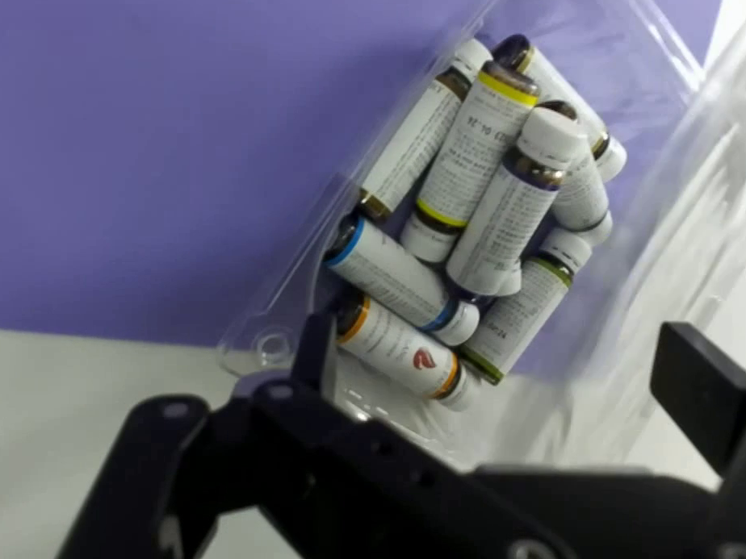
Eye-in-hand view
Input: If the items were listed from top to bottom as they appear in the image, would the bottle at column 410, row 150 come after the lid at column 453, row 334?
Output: no
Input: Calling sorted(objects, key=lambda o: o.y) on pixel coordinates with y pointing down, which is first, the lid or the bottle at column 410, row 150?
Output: the bottle
